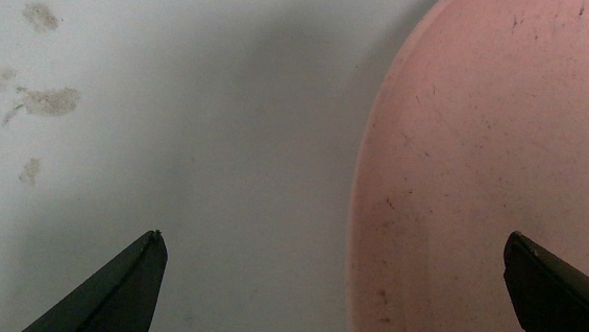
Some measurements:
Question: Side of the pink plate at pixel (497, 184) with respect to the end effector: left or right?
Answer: right

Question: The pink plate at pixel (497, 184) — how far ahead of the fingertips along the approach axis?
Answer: 1.2 inches

